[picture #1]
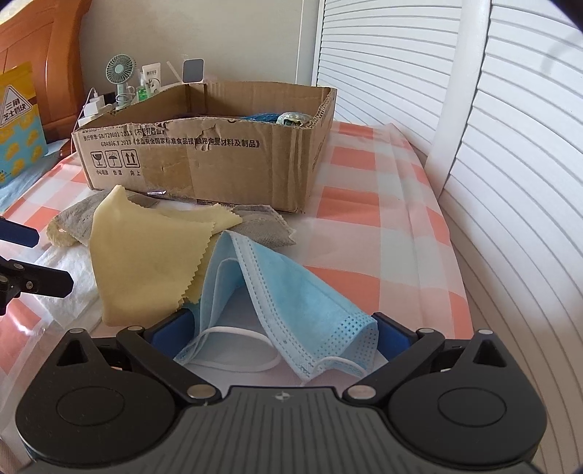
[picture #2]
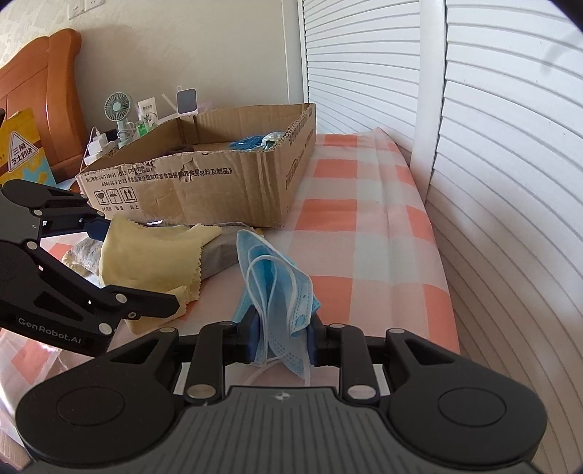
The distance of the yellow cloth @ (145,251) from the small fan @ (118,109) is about 82 cm.
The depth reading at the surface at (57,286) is 10 cm.
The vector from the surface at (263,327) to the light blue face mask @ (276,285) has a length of 2 cm.
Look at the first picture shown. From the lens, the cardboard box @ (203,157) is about 20 cm away.
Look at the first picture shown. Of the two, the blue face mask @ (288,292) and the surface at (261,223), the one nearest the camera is the blue face mask @ (288,292).
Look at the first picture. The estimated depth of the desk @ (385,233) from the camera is 21 cm.
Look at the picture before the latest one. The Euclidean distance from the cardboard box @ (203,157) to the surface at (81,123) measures 80 cm.
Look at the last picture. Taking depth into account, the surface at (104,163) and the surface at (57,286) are 26 cm apart.
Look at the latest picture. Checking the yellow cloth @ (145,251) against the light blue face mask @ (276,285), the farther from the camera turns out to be the yellow cloth.
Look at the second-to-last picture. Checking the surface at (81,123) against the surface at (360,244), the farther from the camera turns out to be the surface at (81,123).
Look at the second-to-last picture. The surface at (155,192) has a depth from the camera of 24 cm.
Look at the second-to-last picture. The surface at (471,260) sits 28 cm from the camera.
